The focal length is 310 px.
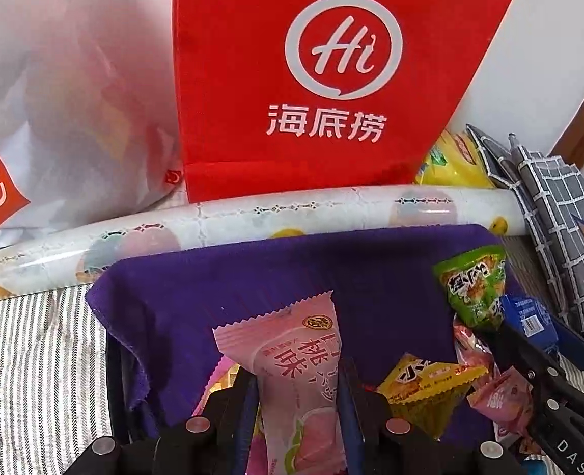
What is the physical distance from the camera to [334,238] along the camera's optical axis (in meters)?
0.23

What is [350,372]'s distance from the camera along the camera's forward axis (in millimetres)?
95

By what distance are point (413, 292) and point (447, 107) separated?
0.16 meters

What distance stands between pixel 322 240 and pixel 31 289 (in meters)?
0.24

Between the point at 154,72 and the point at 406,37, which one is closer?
the point at 406,37

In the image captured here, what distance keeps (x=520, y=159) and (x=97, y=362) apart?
1.531 ft

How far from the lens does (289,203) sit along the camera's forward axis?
23.1 centimetres

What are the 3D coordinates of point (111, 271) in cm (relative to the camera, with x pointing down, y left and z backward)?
(1.8, 11.8, -18.0)

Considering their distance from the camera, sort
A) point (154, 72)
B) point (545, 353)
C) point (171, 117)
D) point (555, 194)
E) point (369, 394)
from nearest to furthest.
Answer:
1. point (369, 394)
2. point (545, 353)
3. point (154, 72)
4. point (171, 117)
5. point (555, 194)

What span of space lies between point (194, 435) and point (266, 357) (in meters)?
0.04

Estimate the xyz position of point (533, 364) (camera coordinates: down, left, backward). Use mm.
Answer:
(62, -131, -121)

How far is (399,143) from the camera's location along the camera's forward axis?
0.26 meters

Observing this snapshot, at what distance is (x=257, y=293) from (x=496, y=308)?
0.603 feet

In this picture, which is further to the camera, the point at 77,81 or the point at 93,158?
the point at 93,158

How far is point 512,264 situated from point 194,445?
0.38 metres

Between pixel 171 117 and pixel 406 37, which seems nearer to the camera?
pixel 406 37

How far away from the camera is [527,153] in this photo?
293mm

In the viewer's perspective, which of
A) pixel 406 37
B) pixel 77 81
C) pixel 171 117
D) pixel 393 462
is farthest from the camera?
pixel 171 117

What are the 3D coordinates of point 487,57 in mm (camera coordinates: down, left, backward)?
(-251, -251, -307)

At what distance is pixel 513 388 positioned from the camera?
0.15 metres

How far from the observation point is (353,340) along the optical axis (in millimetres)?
212

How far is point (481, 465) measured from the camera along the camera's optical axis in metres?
0.05

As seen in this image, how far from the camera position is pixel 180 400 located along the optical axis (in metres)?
0.17
